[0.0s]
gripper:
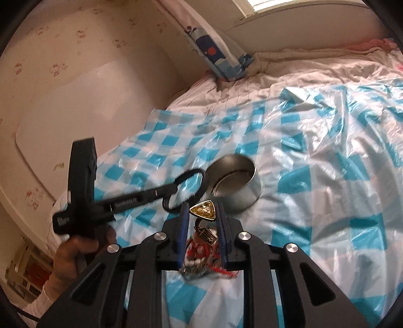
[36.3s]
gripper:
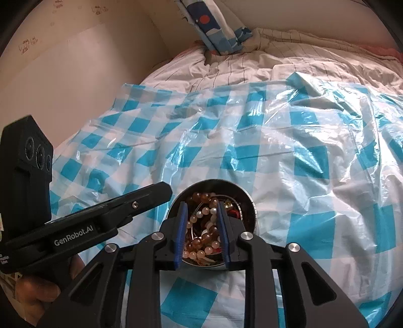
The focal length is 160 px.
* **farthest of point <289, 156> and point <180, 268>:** point <289, 156>
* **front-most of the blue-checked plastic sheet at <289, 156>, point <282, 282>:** point <282, 282>
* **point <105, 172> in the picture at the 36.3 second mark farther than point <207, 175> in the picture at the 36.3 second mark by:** 8.4 cm
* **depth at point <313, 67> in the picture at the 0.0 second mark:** 47.4 cm
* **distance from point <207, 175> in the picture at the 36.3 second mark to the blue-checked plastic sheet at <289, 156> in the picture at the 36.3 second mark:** 12.8 cm
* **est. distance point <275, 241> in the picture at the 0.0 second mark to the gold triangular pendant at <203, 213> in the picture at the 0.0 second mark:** 11.6 cm
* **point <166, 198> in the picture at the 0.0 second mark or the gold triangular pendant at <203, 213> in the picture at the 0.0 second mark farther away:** point <166, 198> in the picture at the 0.0 second mark
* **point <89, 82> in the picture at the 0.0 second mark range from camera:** 64.1 cm
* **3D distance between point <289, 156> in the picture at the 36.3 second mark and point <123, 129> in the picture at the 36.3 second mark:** 43.9 cm
